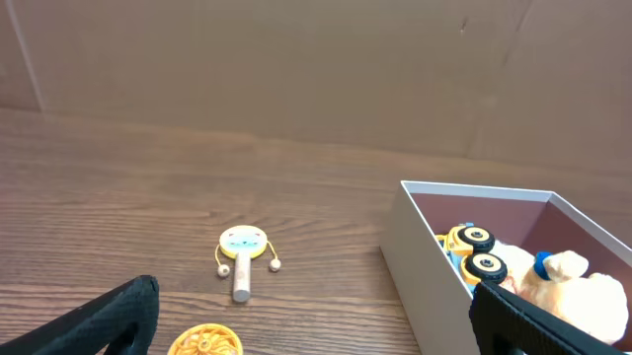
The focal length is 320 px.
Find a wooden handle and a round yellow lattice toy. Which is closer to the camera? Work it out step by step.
Wooden handle: pixel (242, 260), depth: about 31.2 cm
Round yellow lattice toy: pixel (209, 339), depth: about 22.7 cm
Compare the depths: 22.7 < 31.2
Closer: round yellow lattice toy
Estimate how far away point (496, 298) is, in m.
0.083
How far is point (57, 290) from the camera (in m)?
0.271
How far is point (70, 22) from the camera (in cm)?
50.0
